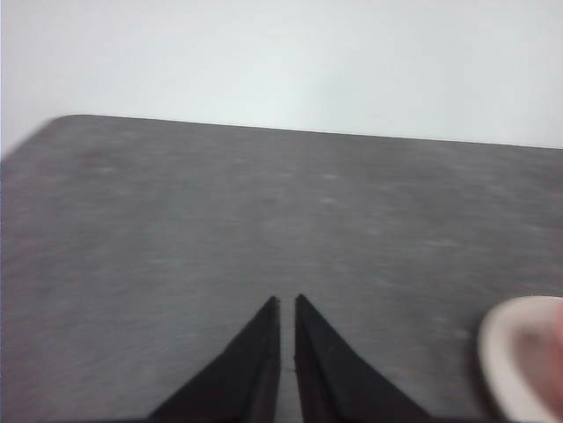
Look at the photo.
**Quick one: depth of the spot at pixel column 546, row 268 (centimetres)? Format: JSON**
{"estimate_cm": 44.5}

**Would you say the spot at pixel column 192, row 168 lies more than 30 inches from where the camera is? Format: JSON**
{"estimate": false}

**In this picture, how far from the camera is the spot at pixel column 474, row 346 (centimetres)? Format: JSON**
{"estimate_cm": 33.2}

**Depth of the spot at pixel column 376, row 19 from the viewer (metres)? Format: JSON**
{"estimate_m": 0.669}

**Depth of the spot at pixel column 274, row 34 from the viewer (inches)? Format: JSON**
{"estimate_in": 26.3}

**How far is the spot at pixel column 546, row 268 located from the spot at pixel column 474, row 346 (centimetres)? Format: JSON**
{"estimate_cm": 18.1}

